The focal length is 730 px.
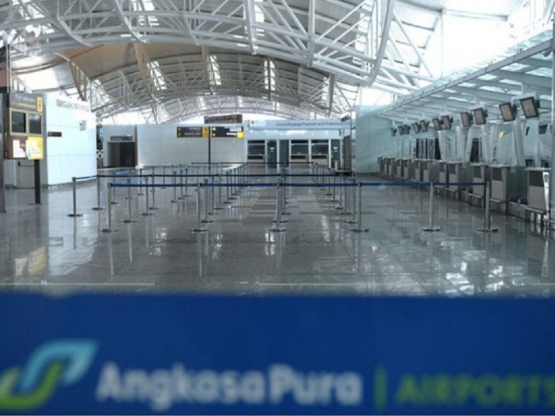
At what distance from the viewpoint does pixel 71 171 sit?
2945 centimetres

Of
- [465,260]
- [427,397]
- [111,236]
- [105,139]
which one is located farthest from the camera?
[105,139]

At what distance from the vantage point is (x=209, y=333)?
227cm

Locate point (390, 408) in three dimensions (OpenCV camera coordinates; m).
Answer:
(0.35, 0.62, 2.25)

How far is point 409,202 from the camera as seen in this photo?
66.9 ft

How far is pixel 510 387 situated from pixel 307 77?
6154 cm

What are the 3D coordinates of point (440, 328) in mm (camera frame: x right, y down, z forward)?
(504, 375, 2262)

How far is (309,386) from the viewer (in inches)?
89.8

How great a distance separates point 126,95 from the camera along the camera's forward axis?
234 feet

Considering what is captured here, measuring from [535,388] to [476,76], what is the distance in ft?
49.3

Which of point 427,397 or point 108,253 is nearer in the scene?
point 427,397

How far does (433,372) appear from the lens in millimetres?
2270

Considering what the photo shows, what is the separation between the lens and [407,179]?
30.4 metres

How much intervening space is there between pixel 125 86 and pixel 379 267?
205 ft

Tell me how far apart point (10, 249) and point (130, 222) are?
13.6 ft

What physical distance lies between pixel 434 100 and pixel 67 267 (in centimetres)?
1838

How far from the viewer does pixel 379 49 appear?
94.5 feet

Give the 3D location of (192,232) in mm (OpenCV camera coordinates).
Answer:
(-1529, 443, 13131)

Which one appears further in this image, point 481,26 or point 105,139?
point 105,139

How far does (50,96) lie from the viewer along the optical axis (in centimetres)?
2776

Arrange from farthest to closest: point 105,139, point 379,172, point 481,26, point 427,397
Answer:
point 105,139 → point 379,172 → point 481,26 → point 427,397

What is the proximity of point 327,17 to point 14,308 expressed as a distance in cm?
3444

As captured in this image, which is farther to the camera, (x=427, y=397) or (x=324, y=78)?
(x=324, y=78)
